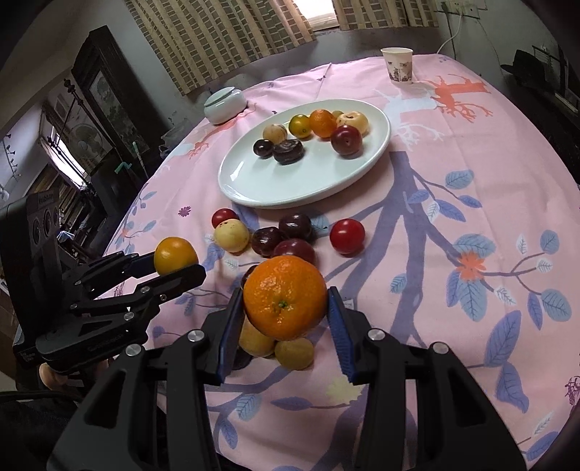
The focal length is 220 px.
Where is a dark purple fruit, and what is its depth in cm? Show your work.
Pixel: (266, 237)
Endpoints: (255, 252), (276, 228)
Size in pixels = sqrt((276 - 255)**2 + (252 - 228)**2) = 32 px
Actual size ~ 3.2 cm
Distance from the camera = focal length * actual size / size in pixels = 220 * 3.2 / 32 = 22.0 cm
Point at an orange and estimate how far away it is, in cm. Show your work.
Pixel: (285, 291)
Endpoints: (251, 322), (318, 271)
Size in pixels = sqrt((318 - 251)**2 + (322 - 271)**2) = 84 px
Actual size ~ 4.4 cm
Distance from the camera = focal length * actual size / size in pixels = 220 * 4.4 / 84 = 11.5 cm
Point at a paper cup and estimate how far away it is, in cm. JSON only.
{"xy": [397, 66], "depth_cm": 32.2}
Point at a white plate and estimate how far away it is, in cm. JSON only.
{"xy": [256, 182], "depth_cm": 31.2}
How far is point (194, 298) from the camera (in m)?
0.235
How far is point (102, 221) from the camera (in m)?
1.783
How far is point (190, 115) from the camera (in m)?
1.379
